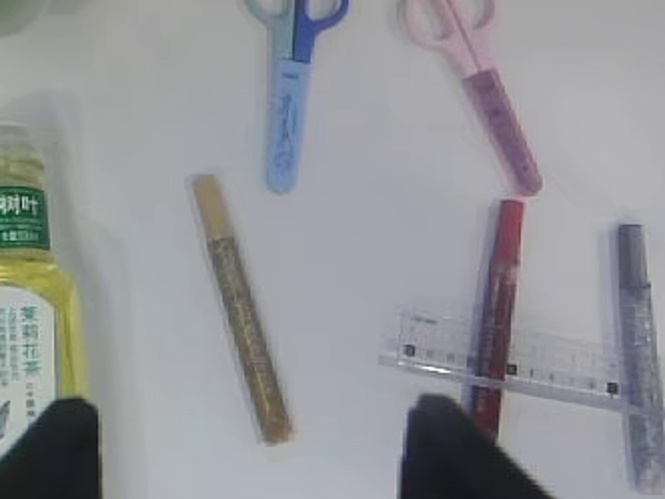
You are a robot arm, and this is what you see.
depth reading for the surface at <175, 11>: 49 cm
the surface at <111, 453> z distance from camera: 44 cm
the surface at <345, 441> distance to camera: 47 cm
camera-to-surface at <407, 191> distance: 50 cm
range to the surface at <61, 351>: 39 cm
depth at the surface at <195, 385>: 46 cm
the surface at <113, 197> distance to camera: 46 cm
